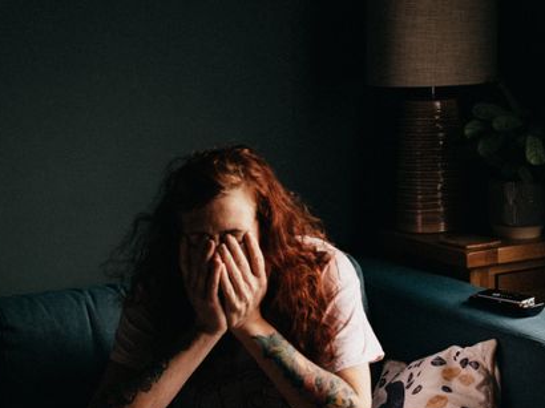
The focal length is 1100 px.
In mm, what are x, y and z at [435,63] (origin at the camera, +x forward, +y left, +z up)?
(2763, -408, 353)

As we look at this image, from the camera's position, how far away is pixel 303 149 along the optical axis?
2.93 meters

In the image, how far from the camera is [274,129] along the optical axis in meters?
2.87

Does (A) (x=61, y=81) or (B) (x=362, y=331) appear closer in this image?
(B) (x=362, y=331)

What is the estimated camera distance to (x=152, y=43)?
8.72ft

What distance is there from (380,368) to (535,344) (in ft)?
1.64

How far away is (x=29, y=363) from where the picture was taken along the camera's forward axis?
2207mm

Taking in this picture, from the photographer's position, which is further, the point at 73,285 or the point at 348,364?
the point at 73,285

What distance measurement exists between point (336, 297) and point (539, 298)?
925 mm

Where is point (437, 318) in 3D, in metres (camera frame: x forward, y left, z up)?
(2.43, -0.37, -0.25)

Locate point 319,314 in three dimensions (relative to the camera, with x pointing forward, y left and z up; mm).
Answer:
(2050, -88, -206)

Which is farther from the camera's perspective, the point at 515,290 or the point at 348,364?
the point at 515,290

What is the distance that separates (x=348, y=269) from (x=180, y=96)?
0.79 m

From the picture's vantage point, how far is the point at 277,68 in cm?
286

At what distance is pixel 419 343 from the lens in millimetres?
2485

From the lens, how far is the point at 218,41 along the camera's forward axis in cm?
276

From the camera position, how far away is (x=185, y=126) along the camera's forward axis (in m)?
2.73

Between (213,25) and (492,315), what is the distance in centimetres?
101

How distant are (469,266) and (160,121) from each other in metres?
0.83

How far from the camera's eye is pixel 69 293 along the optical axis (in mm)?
2351

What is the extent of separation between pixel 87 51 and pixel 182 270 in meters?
0.78
